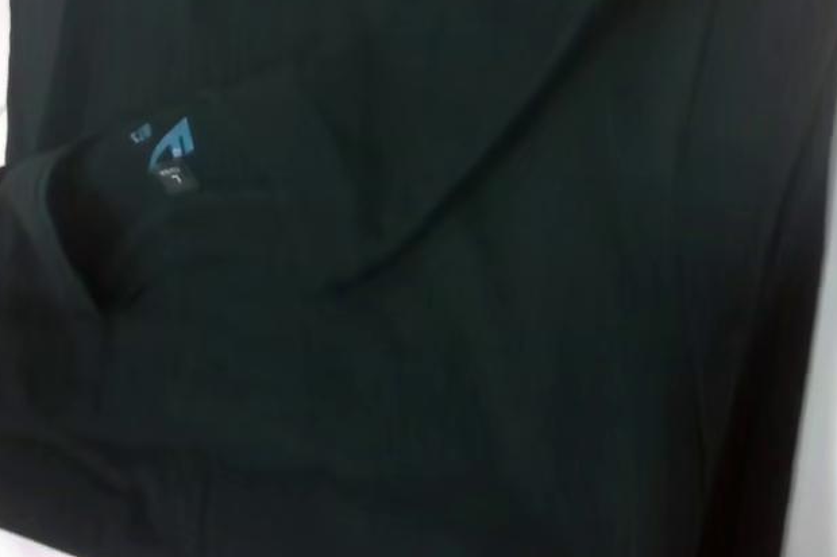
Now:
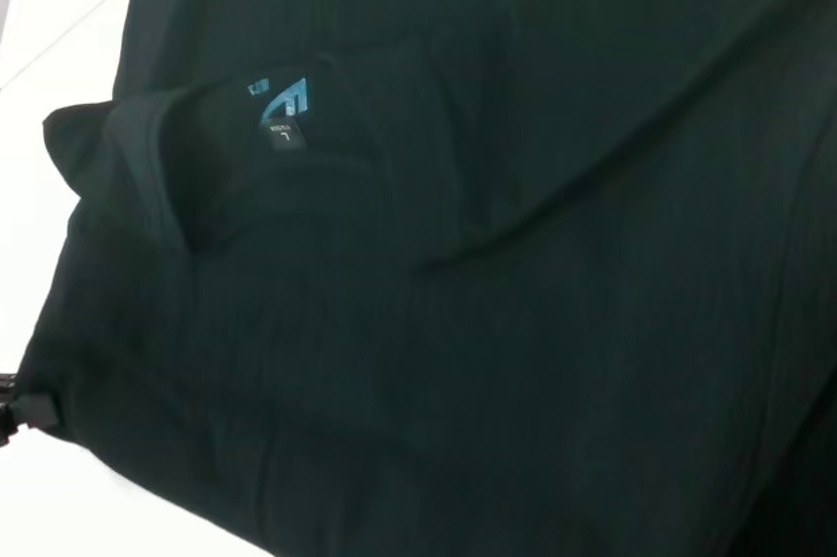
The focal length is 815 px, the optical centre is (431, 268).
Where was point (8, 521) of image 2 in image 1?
out of view
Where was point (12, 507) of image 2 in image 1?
out of view
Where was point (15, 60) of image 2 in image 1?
out of view
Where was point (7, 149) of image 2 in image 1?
out of view
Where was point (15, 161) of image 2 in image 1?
out of view
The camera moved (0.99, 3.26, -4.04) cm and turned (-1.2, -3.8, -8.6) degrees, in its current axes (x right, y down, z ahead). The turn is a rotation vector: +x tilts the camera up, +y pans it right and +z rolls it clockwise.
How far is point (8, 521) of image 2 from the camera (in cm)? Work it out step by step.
Match in image 1: out of view, so can't triangulate
Estimated depth ≈ 49.9 cm
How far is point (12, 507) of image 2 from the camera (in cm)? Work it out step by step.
Match in image 1: out of view, so can't triangulate
Estimated depth ≈ 49.8 cm
